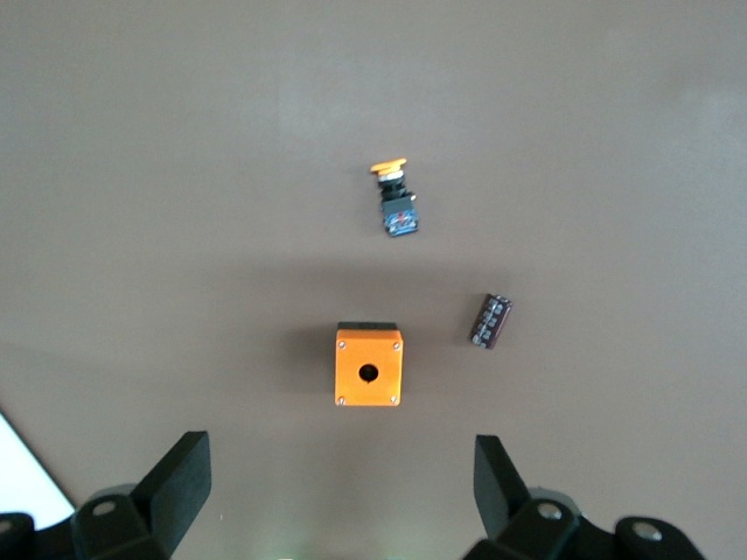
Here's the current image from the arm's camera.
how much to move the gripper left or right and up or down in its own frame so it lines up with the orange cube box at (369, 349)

0.6 centimeters to the right, 5.0 centimeters down

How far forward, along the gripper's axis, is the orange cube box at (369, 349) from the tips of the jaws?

approx. 31.7 centimeters

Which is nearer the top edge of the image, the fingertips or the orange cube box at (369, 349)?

the orange cube box at (369, 349)

